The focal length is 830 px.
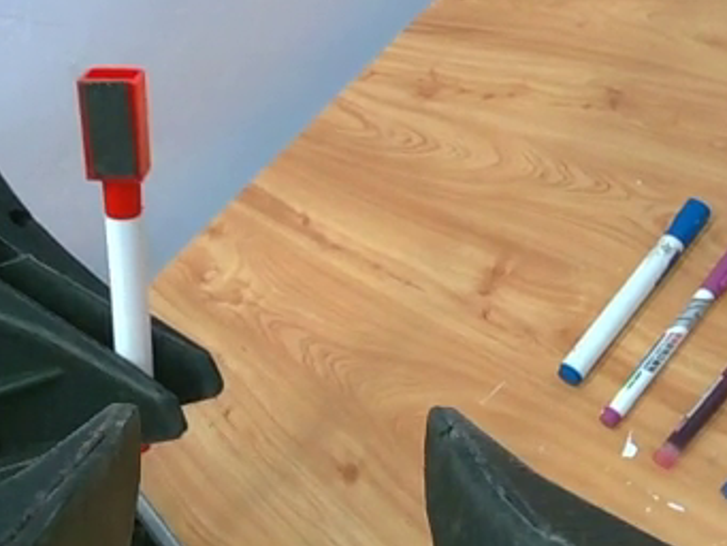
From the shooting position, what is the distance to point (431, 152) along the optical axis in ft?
2.37

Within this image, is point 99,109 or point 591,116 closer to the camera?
point 99,109

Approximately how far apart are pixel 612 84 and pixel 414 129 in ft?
0.56

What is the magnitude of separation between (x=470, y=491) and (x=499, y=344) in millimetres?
445

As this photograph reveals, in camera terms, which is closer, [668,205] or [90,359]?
[90,359]

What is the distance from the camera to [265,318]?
678 millimetres

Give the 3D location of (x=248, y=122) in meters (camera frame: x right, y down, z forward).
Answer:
(-0.121, -0.156, 0.866)

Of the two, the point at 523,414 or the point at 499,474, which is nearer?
the point at 499,474

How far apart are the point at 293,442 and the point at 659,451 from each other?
24.3 cm

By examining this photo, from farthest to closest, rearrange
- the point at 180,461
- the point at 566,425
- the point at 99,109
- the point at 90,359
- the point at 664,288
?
the point at 180,461 → the point at 664,288 → the point at 566,425 → the point at 90,359 → the point at 99,109

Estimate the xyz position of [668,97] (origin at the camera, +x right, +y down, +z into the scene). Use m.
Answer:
(0.221, -0.128, 0.634)

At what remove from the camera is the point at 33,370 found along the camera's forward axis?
8.34 inches

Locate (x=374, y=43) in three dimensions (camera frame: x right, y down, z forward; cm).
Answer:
(1.0, -25.1, 92.9)

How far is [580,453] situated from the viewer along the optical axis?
0.47m

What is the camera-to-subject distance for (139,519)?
58.6 cm

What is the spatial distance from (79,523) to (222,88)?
2.539 ft

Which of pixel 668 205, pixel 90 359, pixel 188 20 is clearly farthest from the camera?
pixel 188 20

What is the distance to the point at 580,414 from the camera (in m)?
0.49

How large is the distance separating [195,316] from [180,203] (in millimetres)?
172

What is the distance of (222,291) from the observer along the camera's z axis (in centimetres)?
73.0

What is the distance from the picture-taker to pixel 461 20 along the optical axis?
0.84m

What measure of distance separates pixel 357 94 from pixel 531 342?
15.30 inches

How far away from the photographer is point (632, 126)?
2.064 ft
